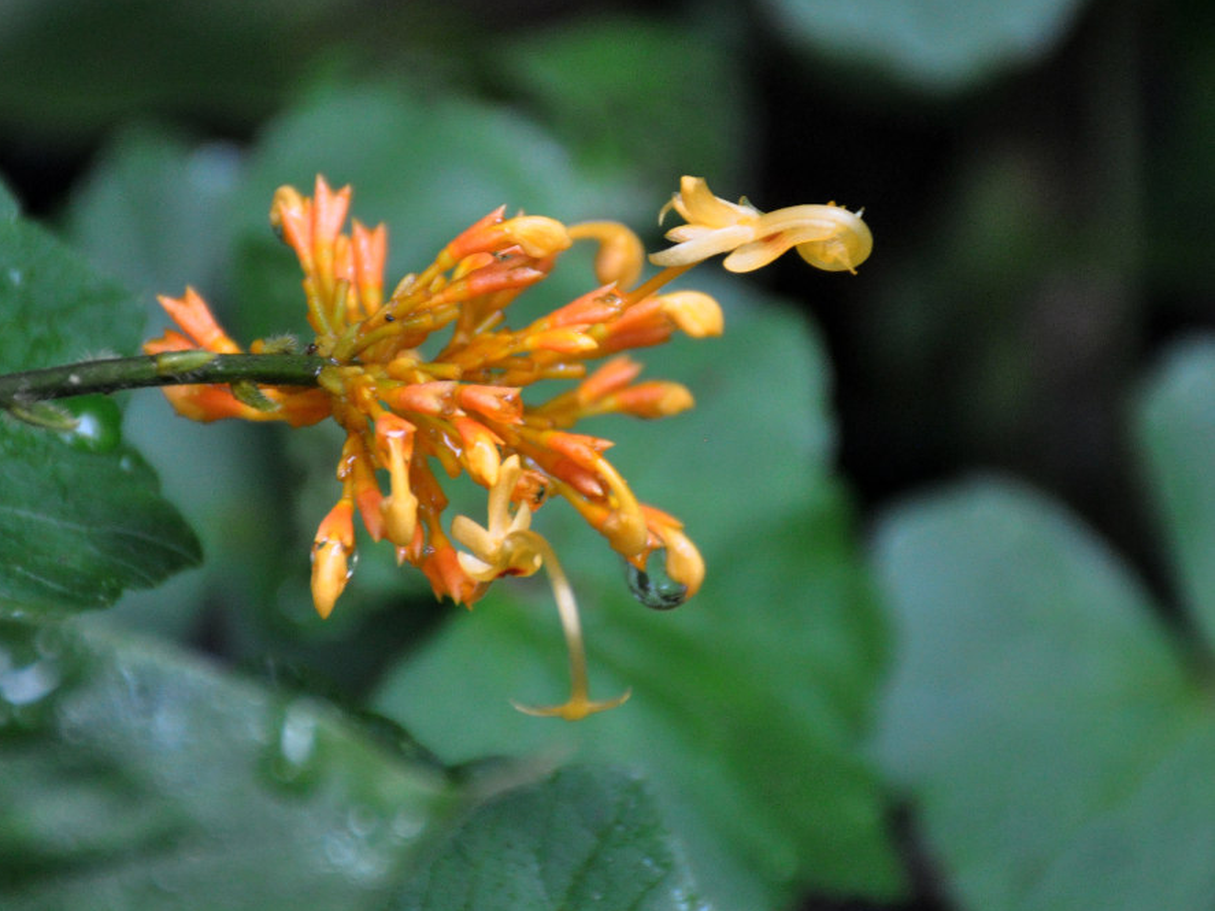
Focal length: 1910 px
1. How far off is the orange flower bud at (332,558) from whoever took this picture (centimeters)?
18 cm.
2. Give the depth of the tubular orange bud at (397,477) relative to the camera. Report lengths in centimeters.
18 cm.
